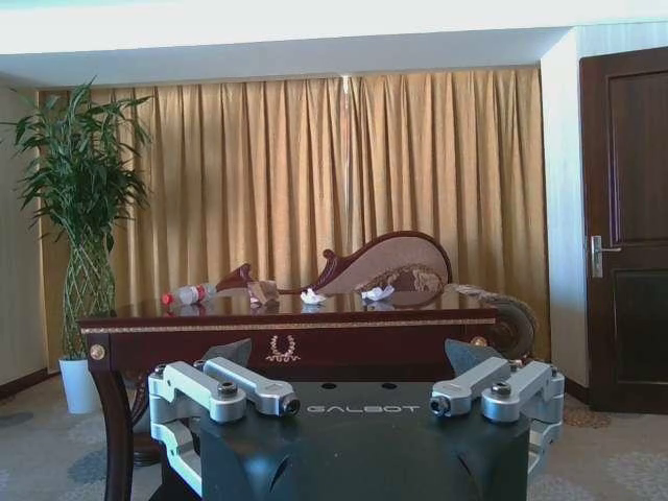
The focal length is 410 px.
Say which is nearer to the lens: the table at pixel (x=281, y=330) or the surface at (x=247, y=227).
The table at pixel (x=281, y=330).
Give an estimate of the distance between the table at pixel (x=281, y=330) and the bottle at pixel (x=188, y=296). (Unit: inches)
About 16.4 in.
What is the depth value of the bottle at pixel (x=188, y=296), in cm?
About 137.3 cm.
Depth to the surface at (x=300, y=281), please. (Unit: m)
About 3.290 m.
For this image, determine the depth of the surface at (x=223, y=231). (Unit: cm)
About 334.3 cm.
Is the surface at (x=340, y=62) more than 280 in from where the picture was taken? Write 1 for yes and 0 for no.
0
